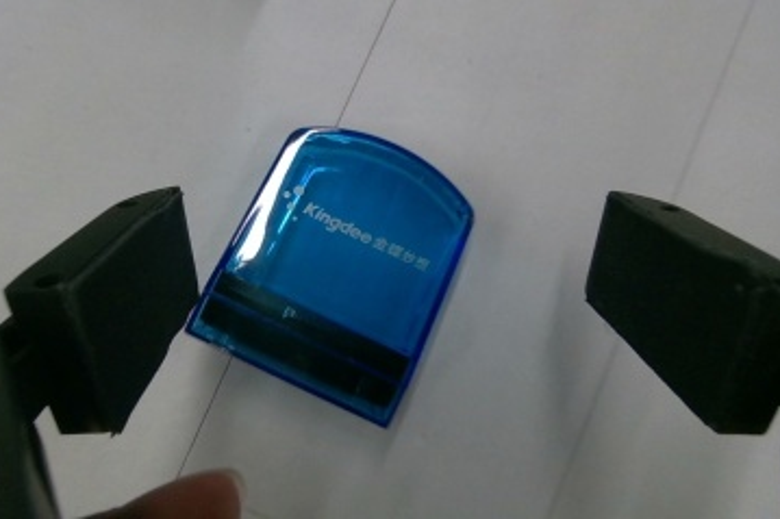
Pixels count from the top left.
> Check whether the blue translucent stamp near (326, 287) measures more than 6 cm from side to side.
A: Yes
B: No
B
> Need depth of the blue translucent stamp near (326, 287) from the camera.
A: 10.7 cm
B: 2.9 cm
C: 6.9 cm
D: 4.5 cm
A
